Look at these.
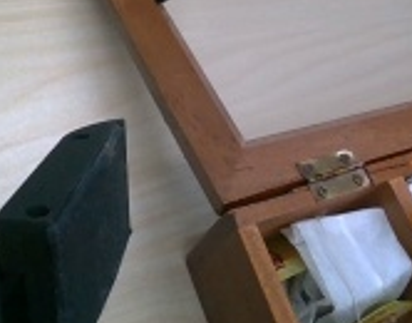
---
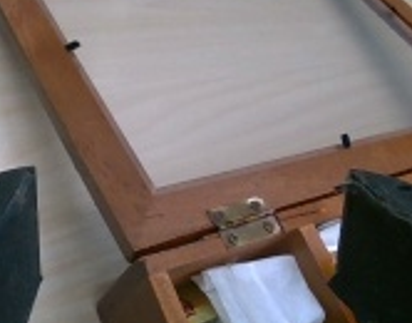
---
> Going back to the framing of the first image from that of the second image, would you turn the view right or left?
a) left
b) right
a)
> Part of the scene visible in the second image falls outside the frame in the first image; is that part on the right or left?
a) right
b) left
a)
